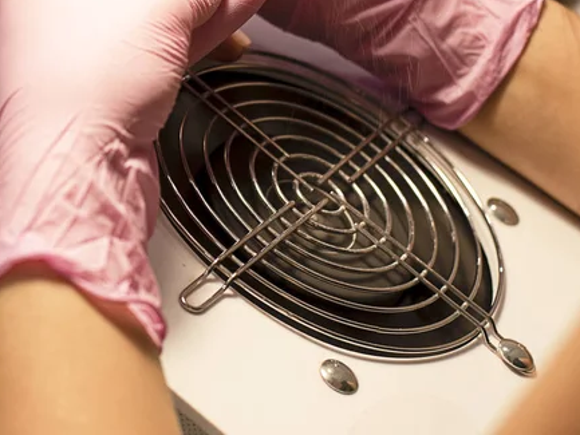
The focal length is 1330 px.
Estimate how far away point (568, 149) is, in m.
0.671
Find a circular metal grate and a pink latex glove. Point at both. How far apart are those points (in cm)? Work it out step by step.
Circular metal grate: pixel (327, 214), depth ≈ 62.3 cm
Pink latex glove: pixel (95, 93), depth ≈ 53.0 cm
Offset in the image plane ≈ 11.8 cm
Depth offset = 62.3 - 53.0 = 9.3 cm
Straight-line distance = sqrt(offset in the image plane^2 + depth offset^2) = sqrt(11.8^2 + 9.3^2) = 15.0 cm
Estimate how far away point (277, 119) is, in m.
0.653
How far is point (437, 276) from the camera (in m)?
0.609
